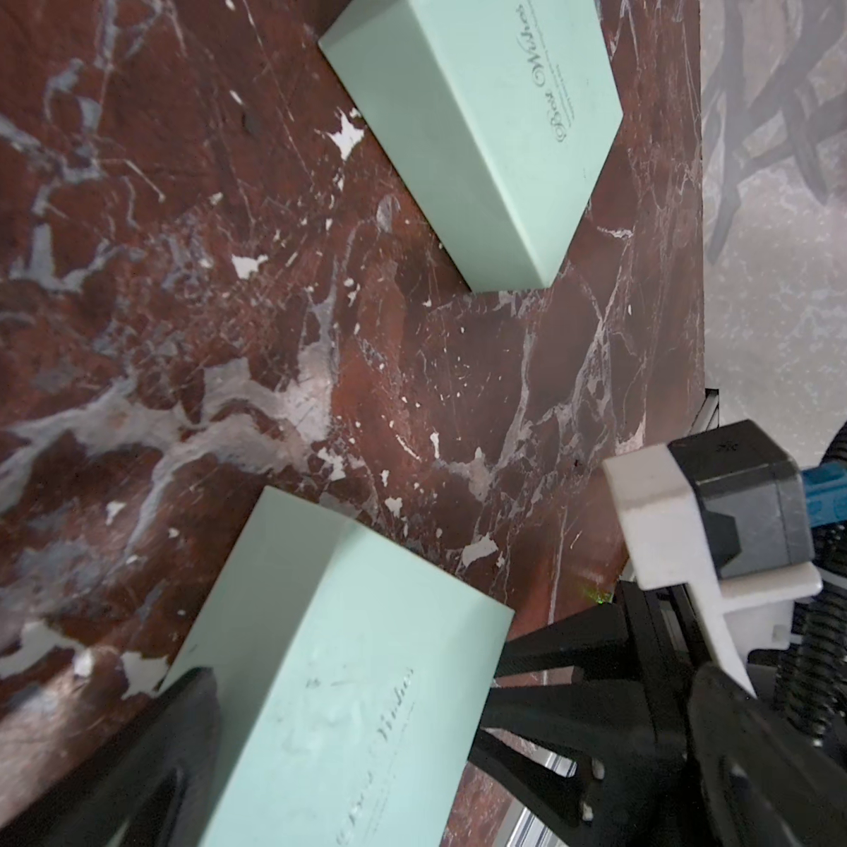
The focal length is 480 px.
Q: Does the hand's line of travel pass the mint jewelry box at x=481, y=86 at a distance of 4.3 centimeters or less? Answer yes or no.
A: No
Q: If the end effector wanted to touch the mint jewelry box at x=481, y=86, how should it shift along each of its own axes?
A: 0.8 centimeters to the right, then 10.6 centimeters up, then 9.3 centimeters forward
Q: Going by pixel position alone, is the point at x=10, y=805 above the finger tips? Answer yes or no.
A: No
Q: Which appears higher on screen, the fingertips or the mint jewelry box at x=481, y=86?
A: The mint jewelry box at x=481, y=86
